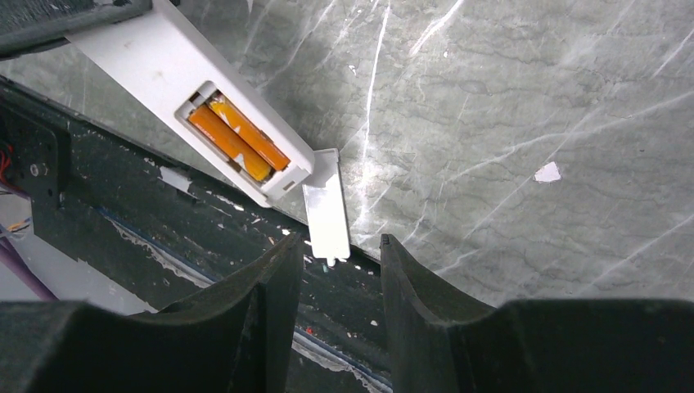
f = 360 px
Which is the more distant of the point at (180, 219) and the point at (480, 140)?

The point at (180, 219)

What distance separates the point at (569, 226) from the camera? Round it.

15 cm

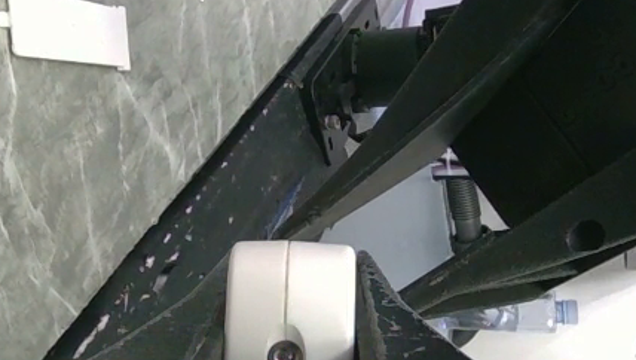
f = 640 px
Which is the more distant of the point at (596, 130) and the point at (52, 168)?

The point at (52, 168)

What distance separates the point at (471, 267) from the camera? Round it.

17 cm

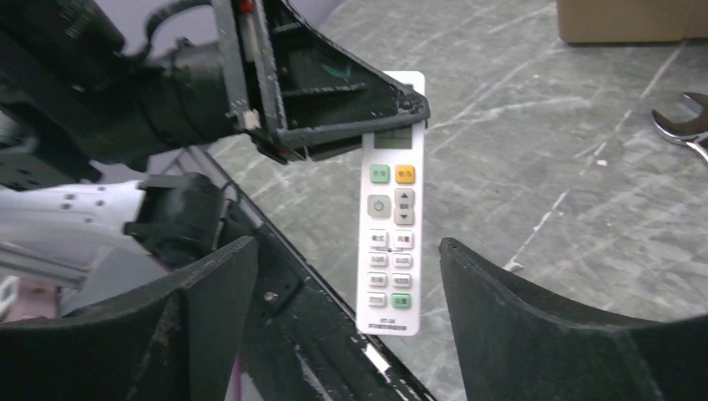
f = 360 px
Which is the more distant of the point at (504, 185) and the point at (240, 90)?

The point at (504, 185)

What distance separates the point at (372, 302) from the camera? Round it.

20 cm

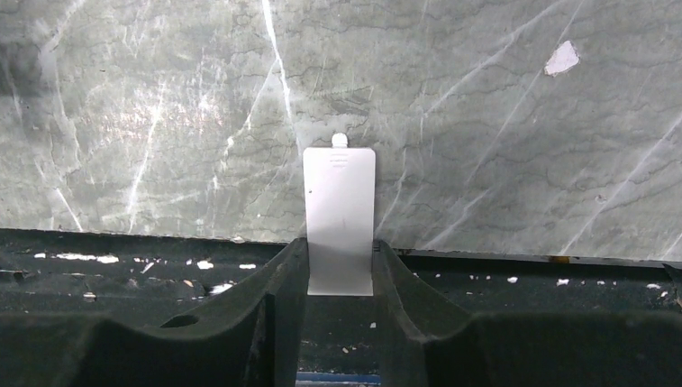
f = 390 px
Which is the more distant of the point at (95, 219) and the point at (0, 42)?

The point at (95, 219)

What distance separates the point at (389, 231) from the camera? Round it.

15 cm

